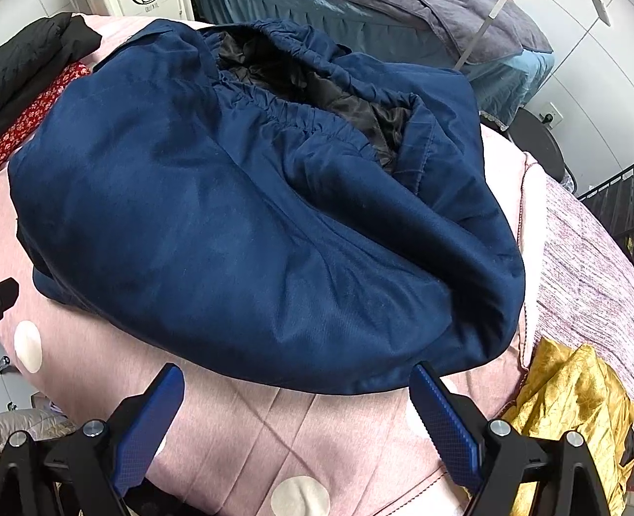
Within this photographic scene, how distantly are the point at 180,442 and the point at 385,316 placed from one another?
0.909 feet

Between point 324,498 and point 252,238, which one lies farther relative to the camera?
point 324,498

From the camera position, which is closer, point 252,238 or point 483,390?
point 252,238

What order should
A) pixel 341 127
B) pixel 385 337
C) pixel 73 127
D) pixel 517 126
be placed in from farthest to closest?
pixel 517 126 > pixel 341 127 > pixel 385 337 > pixel 73 127

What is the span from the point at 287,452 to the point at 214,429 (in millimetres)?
85

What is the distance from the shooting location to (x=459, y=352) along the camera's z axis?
17.7 cm

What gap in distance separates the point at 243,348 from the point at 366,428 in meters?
0.23

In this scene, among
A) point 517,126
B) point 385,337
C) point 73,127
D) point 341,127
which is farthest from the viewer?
point 517,126

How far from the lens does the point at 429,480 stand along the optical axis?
0.870ft

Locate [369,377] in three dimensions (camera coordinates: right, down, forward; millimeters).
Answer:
(34, 74, 175)

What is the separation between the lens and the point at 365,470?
0.27 metres

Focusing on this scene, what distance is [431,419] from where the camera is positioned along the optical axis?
0.294 feet

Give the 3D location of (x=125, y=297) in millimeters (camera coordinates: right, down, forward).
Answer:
(-86, 17, 115)

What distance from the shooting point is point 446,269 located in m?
0.18

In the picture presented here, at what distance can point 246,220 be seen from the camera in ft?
0.46

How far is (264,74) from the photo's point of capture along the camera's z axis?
0.33 meters

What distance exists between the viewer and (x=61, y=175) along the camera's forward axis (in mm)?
88

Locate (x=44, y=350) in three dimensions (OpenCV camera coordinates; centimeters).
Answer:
(-36.5, 11.6, 26.3)

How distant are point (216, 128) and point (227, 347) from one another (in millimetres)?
195

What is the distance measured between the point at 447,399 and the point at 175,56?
271 mm

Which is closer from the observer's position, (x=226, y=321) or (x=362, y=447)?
(x=226, y=321)

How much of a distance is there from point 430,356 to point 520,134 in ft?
3.40

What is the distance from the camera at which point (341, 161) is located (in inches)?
8.33
